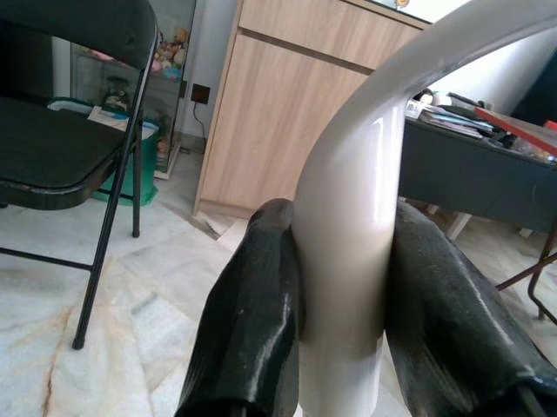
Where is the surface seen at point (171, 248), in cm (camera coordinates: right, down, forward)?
(-34.1, 14.3, 110.1)

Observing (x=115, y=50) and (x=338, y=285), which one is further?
(x=115, y=50)

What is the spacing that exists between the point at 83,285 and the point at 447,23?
102.9cm

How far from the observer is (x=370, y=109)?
0.062m

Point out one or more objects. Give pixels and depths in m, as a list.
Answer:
- dustpan (348, 200): 0.064 m

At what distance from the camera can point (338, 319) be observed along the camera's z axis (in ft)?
0.238

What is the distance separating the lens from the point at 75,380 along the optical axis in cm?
72.6

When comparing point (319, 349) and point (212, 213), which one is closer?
point (319, 349)

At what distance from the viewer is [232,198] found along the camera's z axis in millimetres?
1258

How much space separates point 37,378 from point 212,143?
2.477 feet

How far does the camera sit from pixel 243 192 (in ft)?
4.110

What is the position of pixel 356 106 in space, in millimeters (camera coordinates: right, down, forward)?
(14, -17, 63)

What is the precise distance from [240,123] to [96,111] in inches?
19.74

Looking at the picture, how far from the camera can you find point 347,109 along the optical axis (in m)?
0.064

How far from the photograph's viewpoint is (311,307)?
2.90 inches

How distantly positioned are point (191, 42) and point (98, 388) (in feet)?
3.749

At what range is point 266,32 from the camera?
101.7 centimetres
